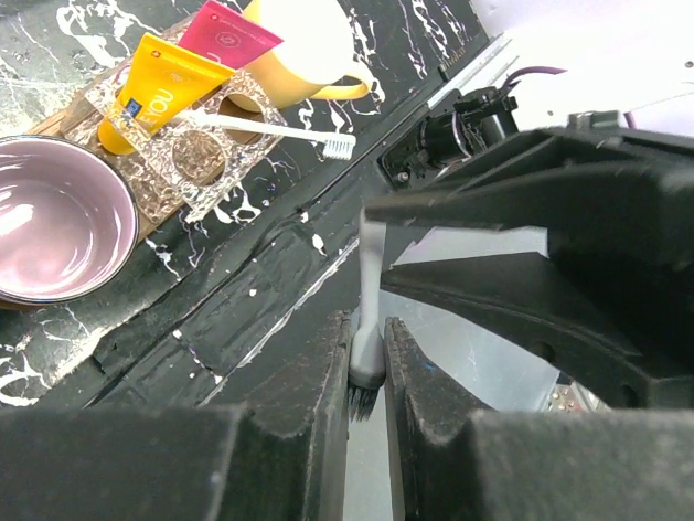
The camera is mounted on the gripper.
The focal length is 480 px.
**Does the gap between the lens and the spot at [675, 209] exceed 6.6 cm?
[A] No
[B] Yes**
B

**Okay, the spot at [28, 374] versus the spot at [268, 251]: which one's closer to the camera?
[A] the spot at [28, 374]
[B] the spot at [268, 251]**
A

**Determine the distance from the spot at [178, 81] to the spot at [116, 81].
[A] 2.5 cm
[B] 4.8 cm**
B

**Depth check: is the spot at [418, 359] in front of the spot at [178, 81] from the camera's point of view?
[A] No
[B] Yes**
B

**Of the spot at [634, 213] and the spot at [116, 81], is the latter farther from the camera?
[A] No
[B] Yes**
B

